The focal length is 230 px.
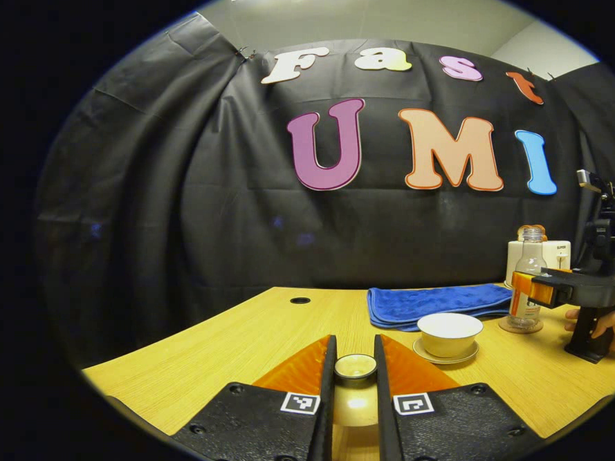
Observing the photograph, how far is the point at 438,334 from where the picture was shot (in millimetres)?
192

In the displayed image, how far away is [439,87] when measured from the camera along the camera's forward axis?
538mm

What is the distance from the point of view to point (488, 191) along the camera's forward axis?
1.660 ft

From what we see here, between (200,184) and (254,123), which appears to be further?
(254,123)

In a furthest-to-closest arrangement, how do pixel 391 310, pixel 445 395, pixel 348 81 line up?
pixel 348 81 > pixel 391 310 > pixel 445 395

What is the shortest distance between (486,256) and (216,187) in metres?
0.897

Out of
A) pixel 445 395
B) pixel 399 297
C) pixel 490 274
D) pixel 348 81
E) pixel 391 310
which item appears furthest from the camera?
pixel 348 81

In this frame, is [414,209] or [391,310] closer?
[391,310]

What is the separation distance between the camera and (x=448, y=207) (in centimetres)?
55.0

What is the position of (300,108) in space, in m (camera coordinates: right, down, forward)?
(-0.050, -0.490, 0.677)

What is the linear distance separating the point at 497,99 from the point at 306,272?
1.043 m

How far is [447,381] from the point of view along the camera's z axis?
0.066 meters

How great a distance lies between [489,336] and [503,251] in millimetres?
461

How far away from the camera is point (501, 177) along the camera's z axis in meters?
0.487

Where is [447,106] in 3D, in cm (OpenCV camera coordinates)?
(44.0, -50.5, 53.2)

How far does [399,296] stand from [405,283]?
0.615 feet

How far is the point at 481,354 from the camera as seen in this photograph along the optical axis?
0.177 meters

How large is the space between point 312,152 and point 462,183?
47.8cm

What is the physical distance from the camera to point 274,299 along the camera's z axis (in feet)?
1.844

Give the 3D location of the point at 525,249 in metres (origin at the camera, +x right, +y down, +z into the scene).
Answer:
(0.351, 0.031, 0.229)

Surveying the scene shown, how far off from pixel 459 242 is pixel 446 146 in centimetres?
34.6

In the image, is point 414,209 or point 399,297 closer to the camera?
point 399,297

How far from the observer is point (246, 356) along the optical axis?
0.252m
